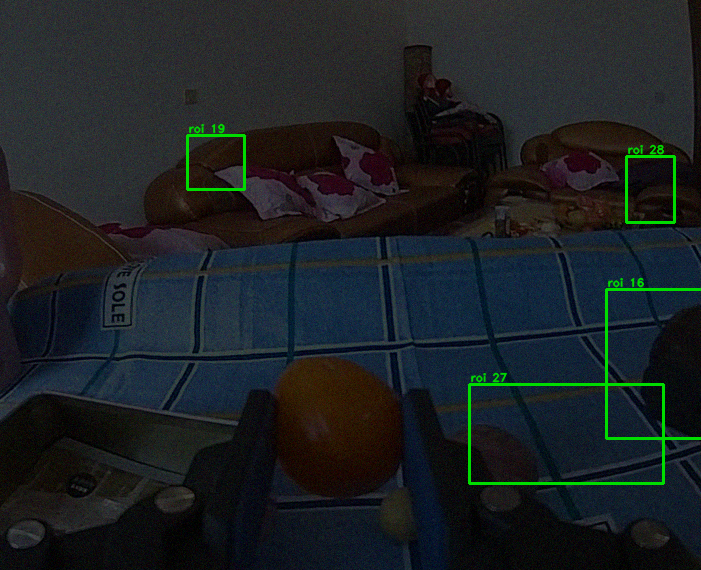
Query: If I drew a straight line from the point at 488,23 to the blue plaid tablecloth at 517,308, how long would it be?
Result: 430.6 cm.
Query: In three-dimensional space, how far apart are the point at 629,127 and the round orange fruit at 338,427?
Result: 405.6 cm.
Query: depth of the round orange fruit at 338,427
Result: 11.2 cm.
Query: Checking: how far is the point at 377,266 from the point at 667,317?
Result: 26.5 cm.
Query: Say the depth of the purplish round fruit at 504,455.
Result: 19.8 cm.
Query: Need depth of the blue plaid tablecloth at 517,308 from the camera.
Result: 39.5 cm.
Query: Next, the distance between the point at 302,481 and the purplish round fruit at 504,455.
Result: 11.7 cm.
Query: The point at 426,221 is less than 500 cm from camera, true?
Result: Yes.
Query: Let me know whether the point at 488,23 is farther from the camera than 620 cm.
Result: No.
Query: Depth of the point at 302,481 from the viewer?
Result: 11.3 cm.
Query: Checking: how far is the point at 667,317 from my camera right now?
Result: 38.0 cm.
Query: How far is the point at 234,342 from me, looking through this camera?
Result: 39.0 cm.
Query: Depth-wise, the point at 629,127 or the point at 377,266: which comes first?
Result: The point at 377,266.
